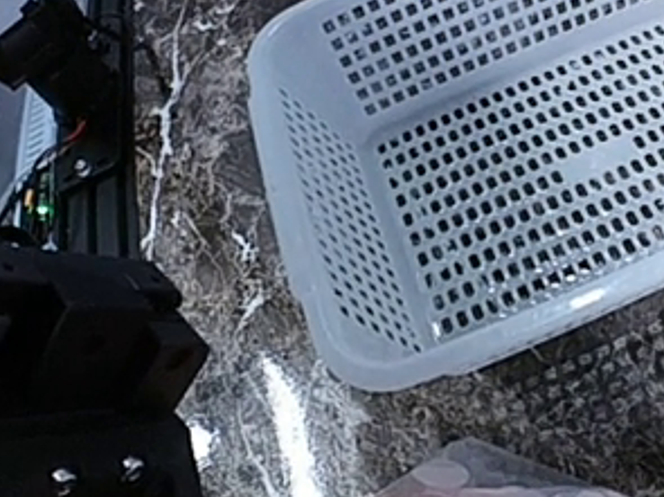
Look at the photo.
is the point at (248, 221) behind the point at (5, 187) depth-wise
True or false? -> false
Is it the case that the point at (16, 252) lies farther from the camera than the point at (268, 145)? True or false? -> false
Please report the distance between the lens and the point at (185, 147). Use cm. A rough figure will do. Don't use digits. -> sixty centimetres
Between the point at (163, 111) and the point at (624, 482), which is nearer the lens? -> the point at (624, 482)
